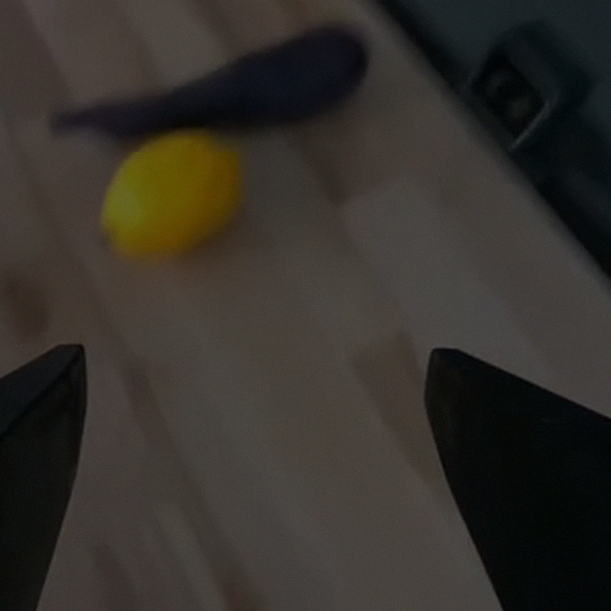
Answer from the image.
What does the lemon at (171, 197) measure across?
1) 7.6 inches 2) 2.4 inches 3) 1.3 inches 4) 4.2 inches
2
